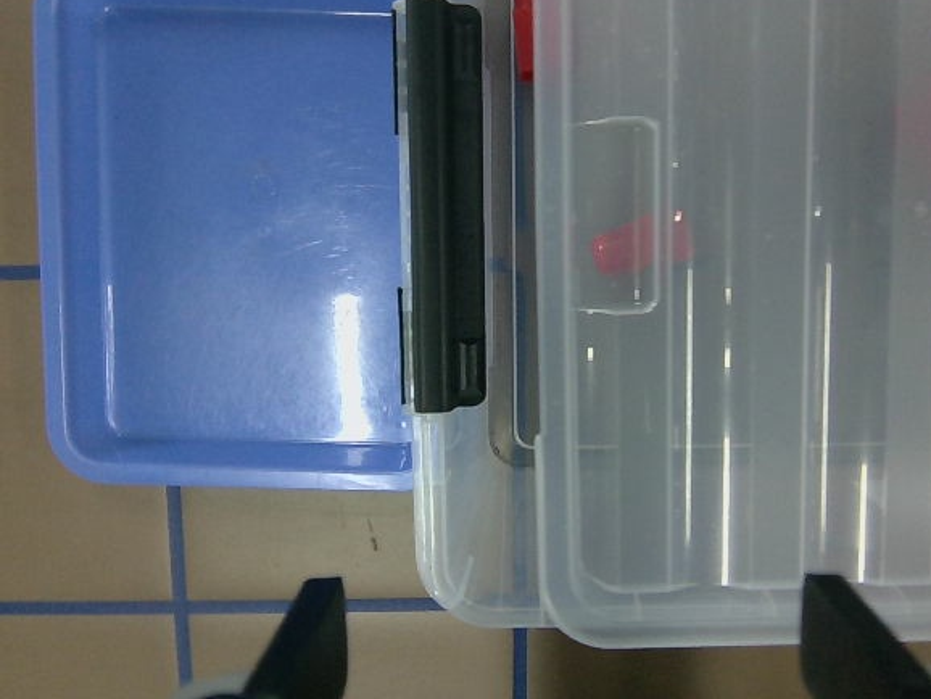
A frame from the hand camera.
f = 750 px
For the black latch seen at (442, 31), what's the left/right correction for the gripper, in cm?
The sideways correction needed to align the end effector with the black latch seen at (442, 31) is 5 cm to the left.
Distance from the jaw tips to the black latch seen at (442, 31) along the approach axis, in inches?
Ignoring sideways offset, the black latch seen at (442, 31) is ahead of the fingertips along the gripper's axis by 7 in.
